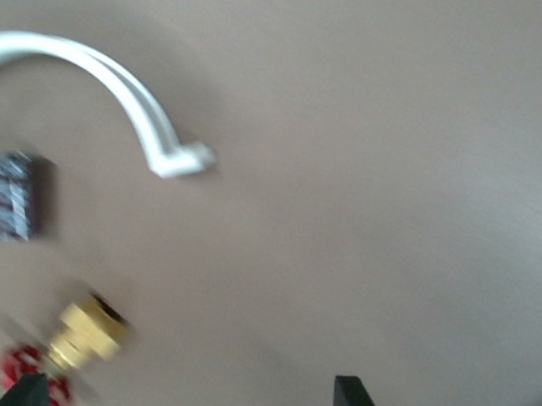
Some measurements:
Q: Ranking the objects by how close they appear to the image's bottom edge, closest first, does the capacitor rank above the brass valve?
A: no
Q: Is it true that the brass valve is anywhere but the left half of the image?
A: no
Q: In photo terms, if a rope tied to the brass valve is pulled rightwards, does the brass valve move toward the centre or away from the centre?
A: toward the centre
